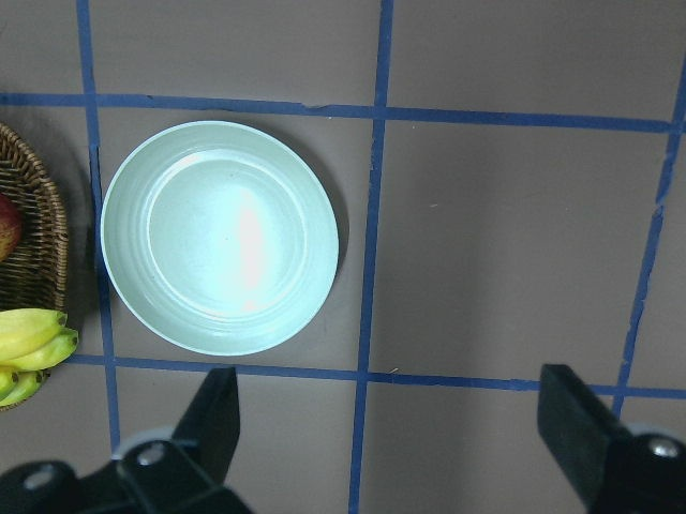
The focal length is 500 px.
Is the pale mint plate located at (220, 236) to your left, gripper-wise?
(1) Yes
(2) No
1
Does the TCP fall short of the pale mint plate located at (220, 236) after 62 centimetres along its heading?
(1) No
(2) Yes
1
